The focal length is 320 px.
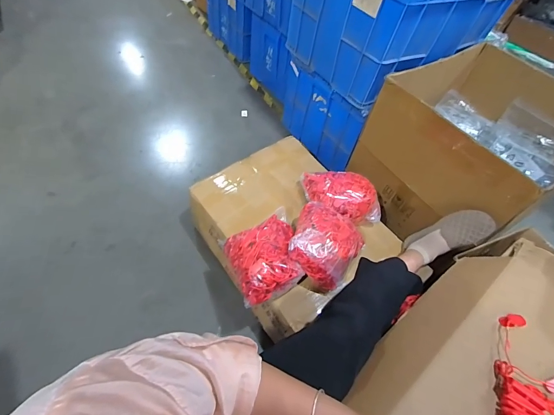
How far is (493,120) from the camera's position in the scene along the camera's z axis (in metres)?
1.289

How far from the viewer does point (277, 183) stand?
1.076 metres

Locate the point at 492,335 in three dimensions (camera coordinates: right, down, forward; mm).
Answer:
(432, 255, 676)

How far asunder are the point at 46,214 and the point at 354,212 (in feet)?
3.643

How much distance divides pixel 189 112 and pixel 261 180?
79.2 centimetres

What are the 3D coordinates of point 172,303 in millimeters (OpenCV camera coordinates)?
(-355, 322, 1086)

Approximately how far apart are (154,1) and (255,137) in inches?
62.96

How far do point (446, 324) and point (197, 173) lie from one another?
1.076m

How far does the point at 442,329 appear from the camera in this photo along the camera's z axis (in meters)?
0.693

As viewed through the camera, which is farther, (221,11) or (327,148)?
(221,11)

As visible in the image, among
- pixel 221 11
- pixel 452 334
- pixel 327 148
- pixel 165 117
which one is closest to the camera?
pixel 452 334

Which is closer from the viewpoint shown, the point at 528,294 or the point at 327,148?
the point at 528,294

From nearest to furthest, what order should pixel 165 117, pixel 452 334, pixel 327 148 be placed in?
1. pixel 452 334
2. pixel 327 148
3. pixel 165 117

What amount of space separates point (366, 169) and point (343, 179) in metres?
0.277

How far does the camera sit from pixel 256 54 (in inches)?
68.03

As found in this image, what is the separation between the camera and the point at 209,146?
5.032 ft

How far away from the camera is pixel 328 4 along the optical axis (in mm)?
1019

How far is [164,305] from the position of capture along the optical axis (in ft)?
3.551

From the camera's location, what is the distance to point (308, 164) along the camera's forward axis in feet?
3.651

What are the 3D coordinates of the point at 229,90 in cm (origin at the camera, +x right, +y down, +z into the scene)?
(-26.2, -63.9, 170.7)

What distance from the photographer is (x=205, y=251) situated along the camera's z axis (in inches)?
45.43

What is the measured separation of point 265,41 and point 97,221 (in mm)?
1174
